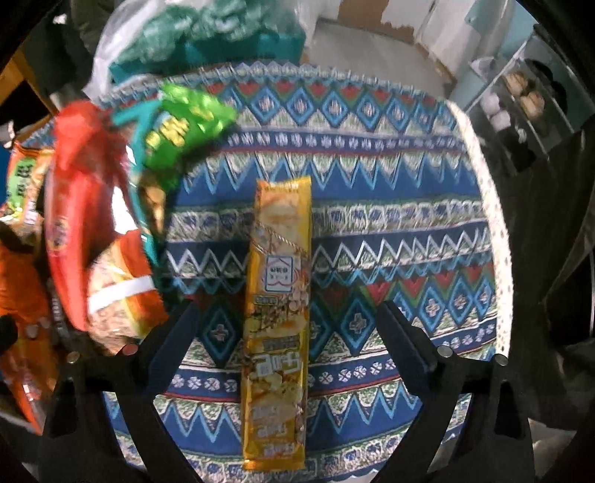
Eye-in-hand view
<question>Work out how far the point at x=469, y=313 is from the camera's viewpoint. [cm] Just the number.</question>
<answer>15.9</answer>
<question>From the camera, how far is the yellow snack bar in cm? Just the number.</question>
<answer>13.3</answer>
